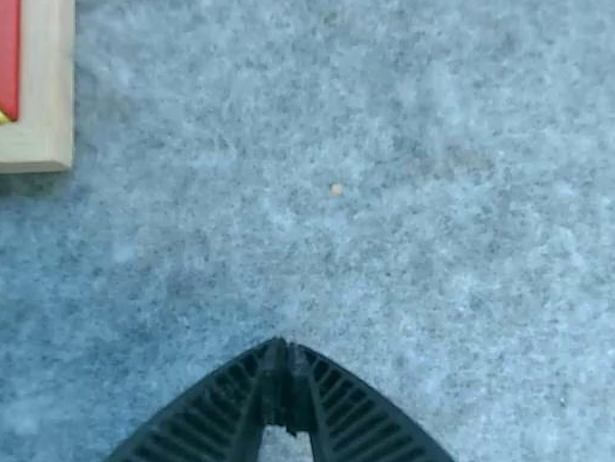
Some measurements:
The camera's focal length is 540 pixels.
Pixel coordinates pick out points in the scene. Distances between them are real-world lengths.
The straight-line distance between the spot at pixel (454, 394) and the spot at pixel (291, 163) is 3 inches.
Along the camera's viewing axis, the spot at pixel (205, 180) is 5 inches out.
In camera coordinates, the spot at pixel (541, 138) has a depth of 6 inches.
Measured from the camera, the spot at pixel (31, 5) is 5 inches away.
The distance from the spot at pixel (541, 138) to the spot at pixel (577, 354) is 2 inches.
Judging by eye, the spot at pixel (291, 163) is 5 inches from the camera.
